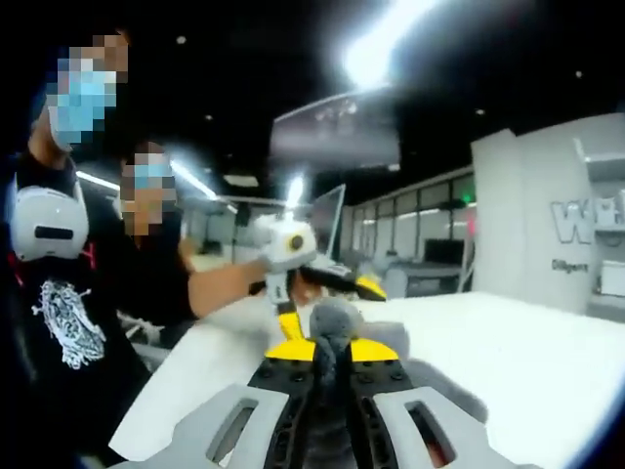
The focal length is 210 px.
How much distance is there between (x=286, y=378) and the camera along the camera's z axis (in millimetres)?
67

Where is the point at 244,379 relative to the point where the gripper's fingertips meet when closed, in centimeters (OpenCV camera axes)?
(-12.0, 12.6, 9.2)

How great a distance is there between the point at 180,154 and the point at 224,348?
4405 mm

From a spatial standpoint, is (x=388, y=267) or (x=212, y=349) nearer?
(x=212, y=349)

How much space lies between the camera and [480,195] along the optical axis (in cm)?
222.6

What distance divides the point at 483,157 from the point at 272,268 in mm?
3199

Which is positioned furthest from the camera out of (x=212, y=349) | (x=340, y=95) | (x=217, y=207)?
(x=217, y=207)

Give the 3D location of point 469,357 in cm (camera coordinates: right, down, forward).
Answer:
(27.3, 21.4, 28.1)

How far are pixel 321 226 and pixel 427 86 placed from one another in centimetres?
223.1

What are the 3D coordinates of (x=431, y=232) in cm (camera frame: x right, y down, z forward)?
(222.8, -26.6, 398.5)

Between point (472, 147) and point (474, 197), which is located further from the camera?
point (474, 197)

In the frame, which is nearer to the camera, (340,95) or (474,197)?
(340,95)

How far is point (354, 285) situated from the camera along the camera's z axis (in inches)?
12.09

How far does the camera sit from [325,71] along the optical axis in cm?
159.0

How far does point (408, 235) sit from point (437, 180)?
151.2 cm

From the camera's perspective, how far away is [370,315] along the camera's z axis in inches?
22.05

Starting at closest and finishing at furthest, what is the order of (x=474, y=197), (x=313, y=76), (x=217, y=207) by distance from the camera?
1. (x=313, y=76)
2. (x=474, y=197)
3. (x=217, y=207)

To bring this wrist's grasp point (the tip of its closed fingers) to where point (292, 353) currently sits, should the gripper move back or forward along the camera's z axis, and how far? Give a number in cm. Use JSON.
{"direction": "back", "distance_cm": 4.3}

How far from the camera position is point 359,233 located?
21.007 ft

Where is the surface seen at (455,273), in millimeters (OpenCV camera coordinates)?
(1734, 380, 2366)

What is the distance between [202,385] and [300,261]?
0.788 feet

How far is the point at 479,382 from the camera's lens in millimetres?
198

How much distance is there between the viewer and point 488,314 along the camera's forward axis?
516mm

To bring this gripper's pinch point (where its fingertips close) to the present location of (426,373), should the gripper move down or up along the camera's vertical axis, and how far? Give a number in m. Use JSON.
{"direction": "down", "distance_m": 0.147}

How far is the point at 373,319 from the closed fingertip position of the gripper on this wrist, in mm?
431

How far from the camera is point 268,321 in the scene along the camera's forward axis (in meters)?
0.450

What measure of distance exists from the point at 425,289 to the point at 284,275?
2.333 m
